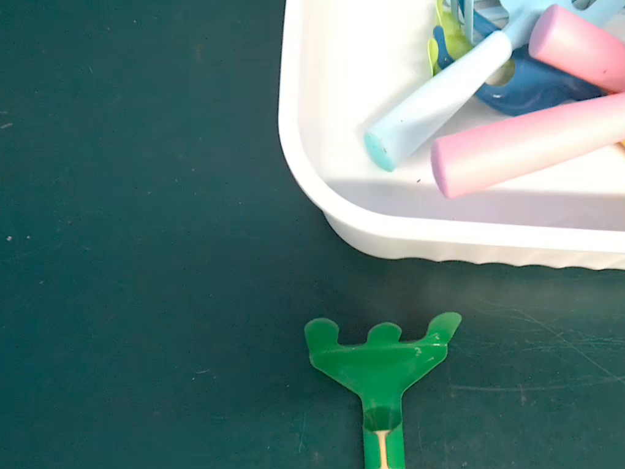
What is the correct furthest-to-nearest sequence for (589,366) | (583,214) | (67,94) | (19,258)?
(67,94) → (19,258) → (583,214) → (589,366)

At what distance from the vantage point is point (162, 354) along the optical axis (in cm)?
22.3

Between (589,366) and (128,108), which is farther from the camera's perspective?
(128,108)

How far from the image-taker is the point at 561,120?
17.7 cm

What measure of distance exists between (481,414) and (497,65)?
0.569 feet

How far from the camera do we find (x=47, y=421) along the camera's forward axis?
22.1 cm

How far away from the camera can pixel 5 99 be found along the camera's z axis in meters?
0.284

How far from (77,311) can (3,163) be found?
9.4 centimetres

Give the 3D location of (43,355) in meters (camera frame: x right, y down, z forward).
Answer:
(-0.126, 0.055, 0.231)

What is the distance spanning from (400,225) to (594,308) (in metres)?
0.135

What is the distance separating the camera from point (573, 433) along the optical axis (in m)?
0.181

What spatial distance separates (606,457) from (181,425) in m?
0.208

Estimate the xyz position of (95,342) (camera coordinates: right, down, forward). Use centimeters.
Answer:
(-10.2, 5.0, 23.0)

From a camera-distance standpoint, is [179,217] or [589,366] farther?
[179,217]

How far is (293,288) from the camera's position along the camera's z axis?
8.84 inches

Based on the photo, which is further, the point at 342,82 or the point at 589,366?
the point at 342,82

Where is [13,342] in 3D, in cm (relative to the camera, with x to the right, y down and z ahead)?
(-14.0, 5.0, 23.6)

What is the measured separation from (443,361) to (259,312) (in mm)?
98

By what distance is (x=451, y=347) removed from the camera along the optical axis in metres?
0.203

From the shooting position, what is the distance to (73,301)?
238mm

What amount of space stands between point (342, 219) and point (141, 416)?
0.139m

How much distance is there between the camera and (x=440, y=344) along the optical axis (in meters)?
0.196

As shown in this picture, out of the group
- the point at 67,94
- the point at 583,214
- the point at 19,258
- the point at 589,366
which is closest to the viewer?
the point at 589,366
